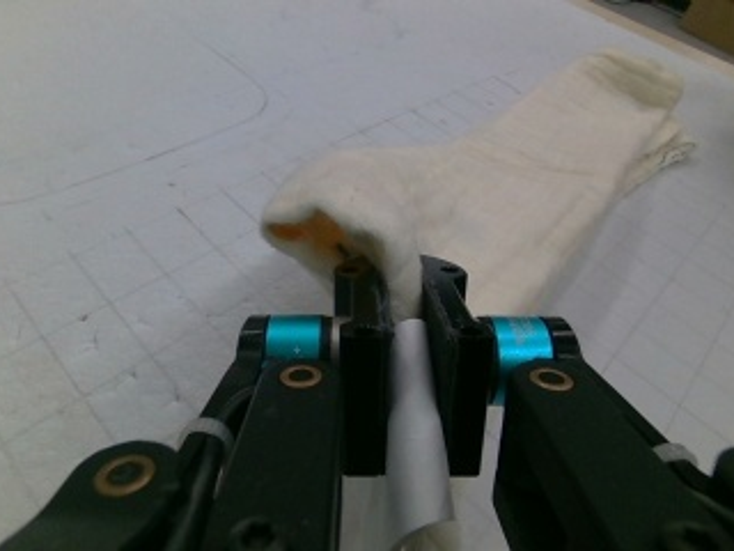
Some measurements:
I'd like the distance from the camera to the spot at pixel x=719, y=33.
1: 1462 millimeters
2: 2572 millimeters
2
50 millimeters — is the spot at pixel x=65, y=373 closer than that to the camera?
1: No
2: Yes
1
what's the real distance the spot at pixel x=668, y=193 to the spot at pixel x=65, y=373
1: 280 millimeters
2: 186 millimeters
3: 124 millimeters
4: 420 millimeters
1
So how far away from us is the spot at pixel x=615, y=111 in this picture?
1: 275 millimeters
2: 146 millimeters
1
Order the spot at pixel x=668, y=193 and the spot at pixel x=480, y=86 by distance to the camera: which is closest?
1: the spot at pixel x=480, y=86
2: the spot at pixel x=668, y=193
2
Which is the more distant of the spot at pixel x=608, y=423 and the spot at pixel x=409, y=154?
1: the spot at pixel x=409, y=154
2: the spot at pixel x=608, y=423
1
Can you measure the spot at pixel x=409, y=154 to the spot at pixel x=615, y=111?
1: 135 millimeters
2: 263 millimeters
1
